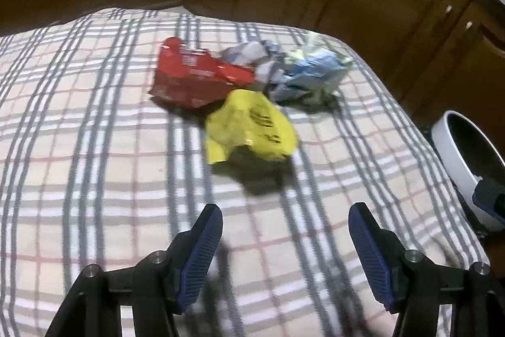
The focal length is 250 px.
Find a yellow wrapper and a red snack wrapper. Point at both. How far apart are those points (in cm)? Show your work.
Yellow wrapper: at (249, 121), depth ≈ 15.0 cm
Red snack wrapper: at (188, 77), depth ≈ 16.3 cm
Offset across the image ≈ 5.6 cm
Depth offset = 16.3 − 15.0 = 1.3 cm
Total distance = √(offset across the image² + depth offset²) = √(5.6² + 1.3²) = 5.7 cm
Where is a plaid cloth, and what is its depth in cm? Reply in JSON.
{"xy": [76, 172], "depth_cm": 13.0}
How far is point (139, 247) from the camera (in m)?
0.122
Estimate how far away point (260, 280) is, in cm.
13.4
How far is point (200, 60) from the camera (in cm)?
16.3
